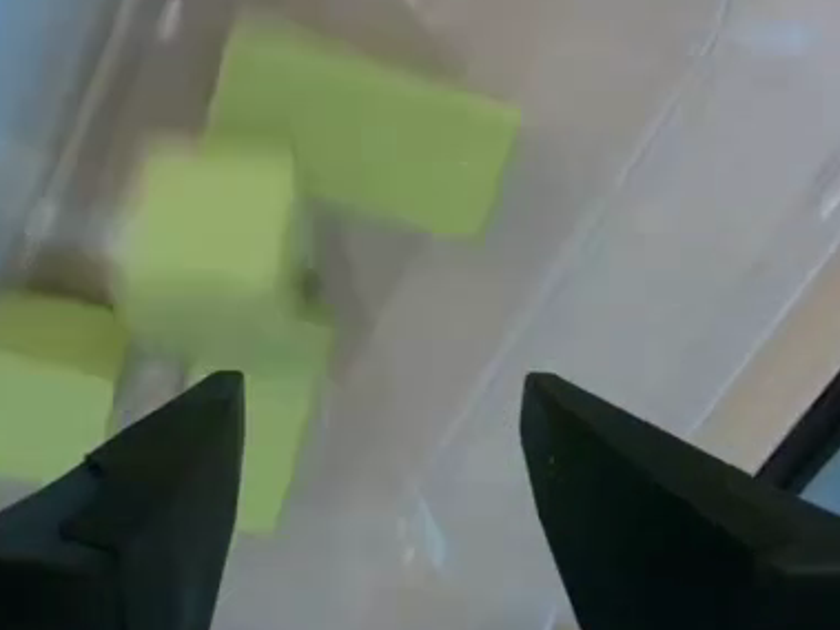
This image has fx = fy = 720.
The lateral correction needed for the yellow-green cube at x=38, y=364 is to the left.
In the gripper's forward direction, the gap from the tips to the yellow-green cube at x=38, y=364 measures 0.030m.
